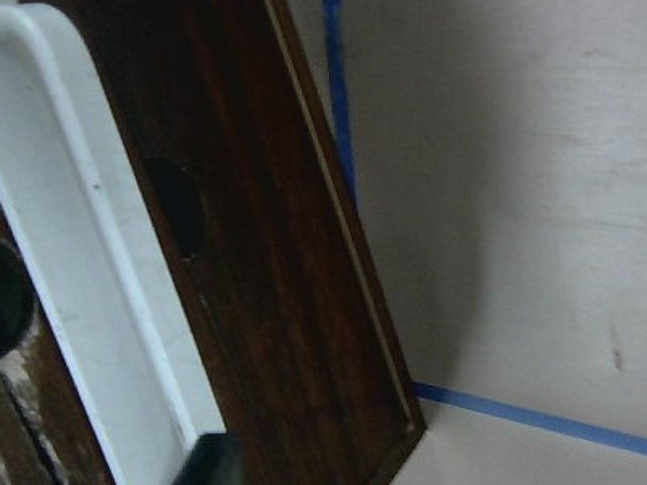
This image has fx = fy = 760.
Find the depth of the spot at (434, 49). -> 33cm
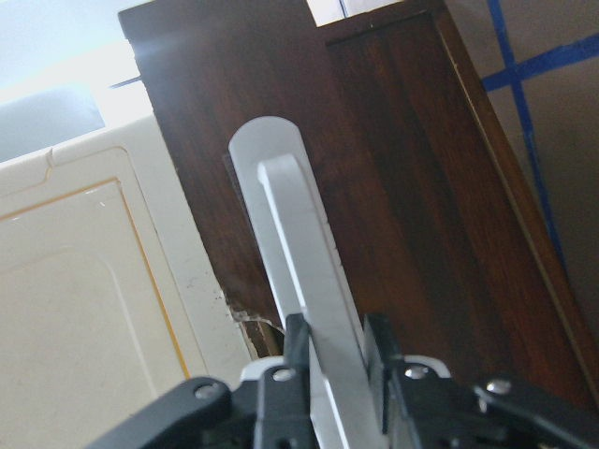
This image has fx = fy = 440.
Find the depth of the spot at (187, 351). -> 27cm
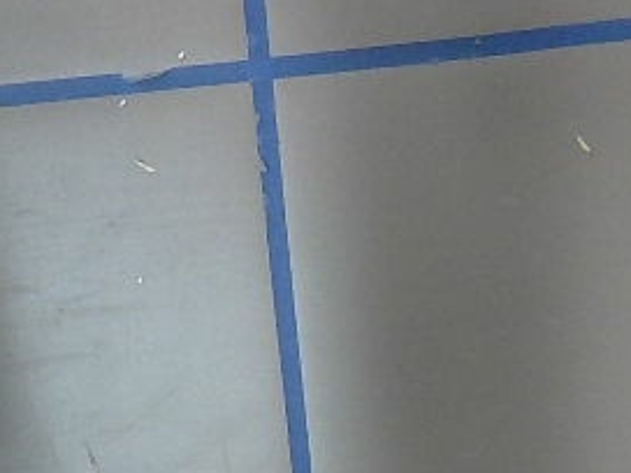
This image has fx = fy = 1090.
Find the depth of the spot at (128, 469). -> 53cm
